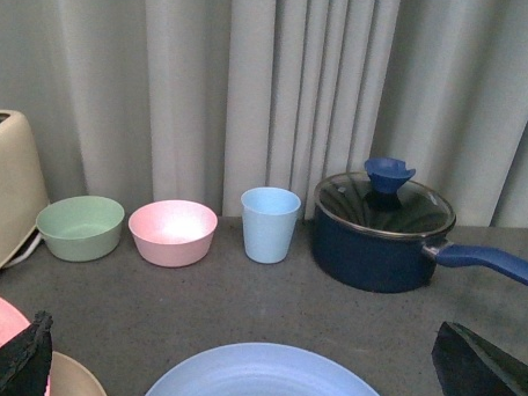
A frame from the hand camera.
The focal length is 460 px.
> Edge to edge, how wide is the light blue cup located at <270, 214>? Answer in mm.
64 millimeters
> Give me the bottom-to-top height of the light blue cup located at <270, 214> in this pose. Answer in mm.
78 millimeters
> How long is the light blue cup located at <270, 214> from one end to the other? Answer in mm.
100 millimeters
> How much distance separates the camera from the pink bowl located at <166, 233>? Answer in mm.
641 millimeters
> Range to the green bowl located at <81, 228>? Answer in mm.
649 millimeters
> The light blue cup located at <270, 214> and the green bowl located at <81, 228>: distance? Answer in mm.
271 millimeters
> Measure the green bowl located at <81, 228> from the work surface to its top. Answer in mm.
43 millimeters
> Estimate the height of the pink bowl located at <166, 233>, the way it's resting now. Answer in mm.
42 millimeters
